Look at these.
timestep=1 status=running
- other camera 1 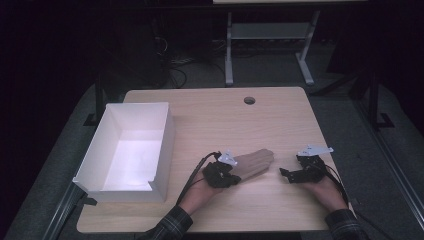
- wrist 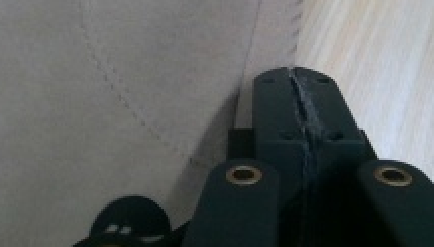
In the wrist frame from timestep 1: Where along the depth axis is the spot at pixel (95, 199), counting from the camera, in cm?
10

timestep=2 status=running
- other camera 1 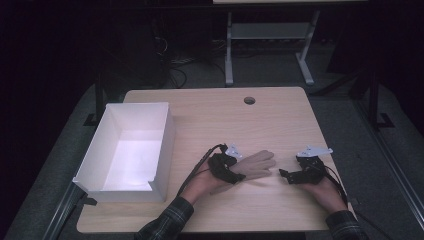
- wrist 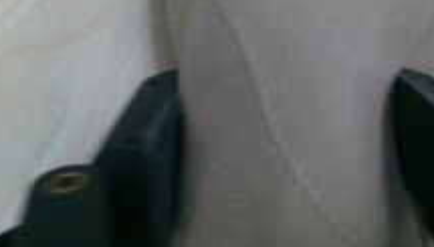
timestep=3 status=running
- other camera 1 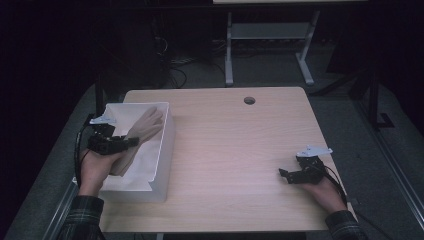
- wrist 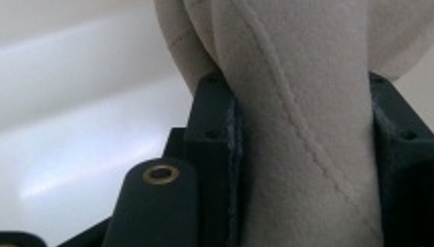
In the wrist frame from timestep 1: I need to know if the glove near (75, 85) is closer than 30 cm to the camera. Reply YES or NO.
YES

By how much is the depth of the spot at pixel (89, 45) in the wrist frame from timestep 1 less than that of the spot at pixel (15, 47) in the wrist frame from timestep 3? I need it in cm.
16

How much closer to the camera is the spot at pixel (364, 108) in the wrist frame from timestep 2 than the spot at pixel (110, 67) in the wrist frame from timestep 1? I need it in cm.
2

